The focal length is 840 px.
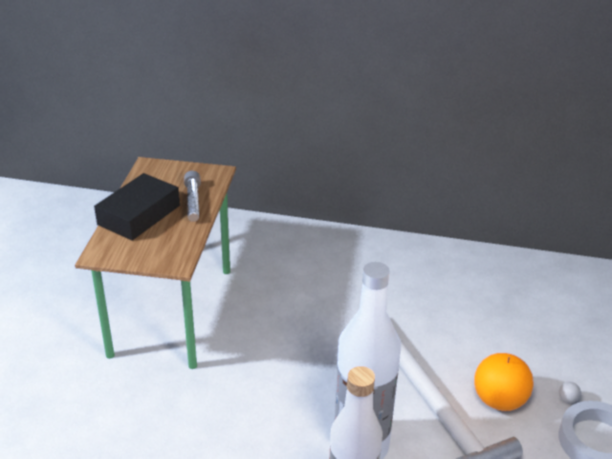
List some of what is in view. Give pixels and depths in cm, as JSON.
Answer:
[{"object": "box", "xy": [137, 206], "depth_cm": 117.4}]

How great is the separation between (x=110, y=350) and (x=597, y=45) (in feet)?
2.794

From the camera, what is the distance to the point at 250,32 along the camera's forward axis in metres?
1.356

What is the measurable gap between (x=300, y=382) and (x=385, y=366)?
0.251m

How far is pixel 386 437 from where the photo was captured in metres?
1.095

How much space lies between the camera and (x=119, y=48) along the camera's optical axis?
55.97 inches

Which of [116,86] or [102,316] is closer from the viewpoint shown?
[102,316]

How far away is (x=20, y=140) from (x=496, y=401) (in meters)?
0.987

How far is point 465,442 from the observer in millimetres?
1115

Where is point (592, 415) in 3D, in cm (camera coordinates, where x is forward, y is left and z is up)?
(117.1, -39.7, -25.8)

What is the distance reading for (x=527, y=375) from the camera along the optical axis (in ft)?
3.790

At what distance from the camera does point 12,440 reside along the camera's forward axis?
1.130 metres

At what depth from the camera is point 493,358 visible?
1.172 metres

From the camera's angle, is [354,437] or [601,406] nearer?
[354,437]

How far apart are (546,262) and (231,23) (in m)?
0.669

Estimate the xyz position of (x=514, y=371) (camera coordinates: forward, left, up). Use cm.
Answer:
(115.0, -28.5, -19.3)

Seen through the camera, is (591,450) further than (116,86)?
No

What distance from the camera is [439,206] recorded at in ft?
4.844
